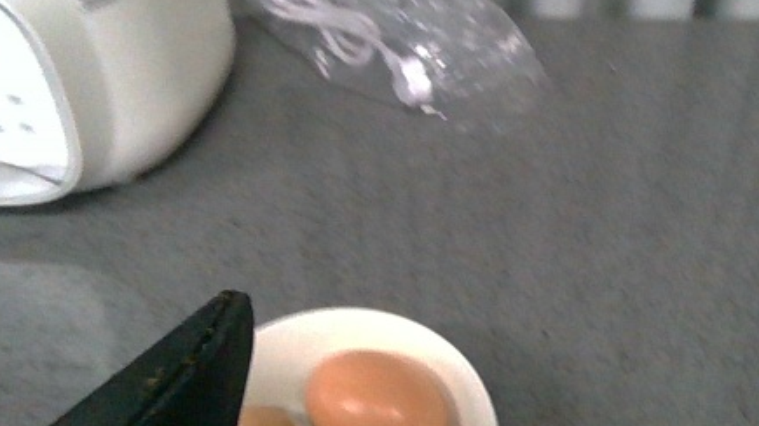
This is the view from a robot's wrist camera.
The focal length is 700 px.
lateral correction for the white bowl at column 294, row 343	left
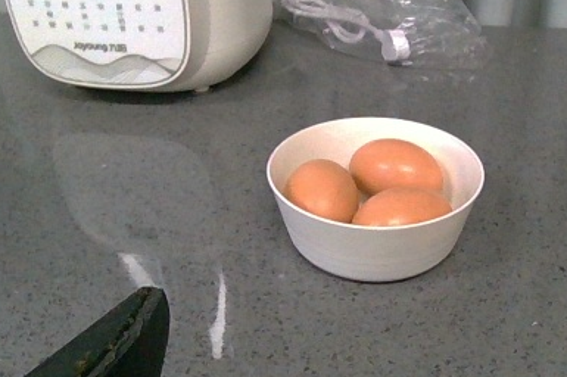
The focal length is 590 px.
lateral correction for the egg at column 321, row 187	left
